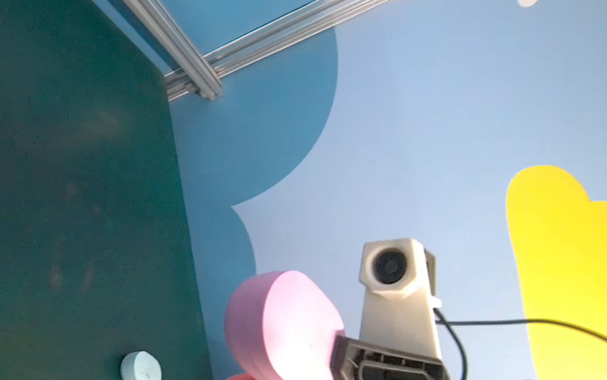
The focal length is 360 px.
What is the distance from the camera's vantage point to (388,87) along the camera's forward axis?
2.131 ft

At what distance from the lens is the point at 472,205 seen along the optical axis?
1.981 ft

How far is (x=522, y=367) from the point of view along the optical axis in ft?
1.832

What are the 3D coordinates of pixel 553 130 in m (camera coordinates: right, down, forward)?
(0.320, -0.065, 0.605)

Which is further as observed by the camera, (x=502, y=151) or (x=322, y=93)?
(x=322, y=93)

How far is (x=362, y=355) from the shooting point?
0.162m

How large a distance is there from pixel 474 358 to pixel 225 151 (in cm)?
50.5

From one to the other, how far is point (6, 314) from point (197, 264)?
41.4 centimetres

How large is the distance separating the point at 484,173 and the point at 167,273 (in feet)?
1.583

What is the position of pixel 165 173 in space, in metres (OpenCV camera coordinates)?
(-0.237, -0.028, 0.598)

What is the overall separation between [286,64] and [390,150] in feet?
0.743

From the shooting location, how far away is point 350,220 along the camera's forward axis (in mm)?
625

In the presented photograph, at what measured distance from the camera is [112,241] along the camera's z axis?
410 millimetres

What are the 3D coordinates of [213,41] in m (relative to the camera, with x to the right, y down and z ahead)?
(-0.163, -0.237, 0.664)

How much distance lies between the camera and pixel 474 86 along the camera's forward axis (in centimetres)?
63.0

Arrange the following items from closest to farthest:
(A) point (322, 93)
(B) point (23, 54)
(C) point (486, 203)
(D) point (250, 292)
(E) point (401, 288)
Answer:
(D) point (250, 292), (E) point (401, 288), (B) point (23, 54), (C) point (486, 203), (A) point (322, 93)

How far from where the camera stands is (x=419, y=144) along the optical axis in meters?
0.629

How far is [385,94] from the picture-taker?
650 mm

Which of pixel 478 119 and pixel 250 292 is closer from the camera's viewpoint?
pixel 250 292

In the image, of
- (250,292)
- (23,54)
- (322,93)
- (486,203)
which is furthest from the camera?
(322,93)

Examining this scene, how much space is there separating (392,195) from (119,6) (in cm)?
47.7

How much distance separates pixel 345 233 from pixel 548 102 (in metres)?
0.303

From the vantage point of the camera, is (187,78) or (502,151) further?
(187,78)
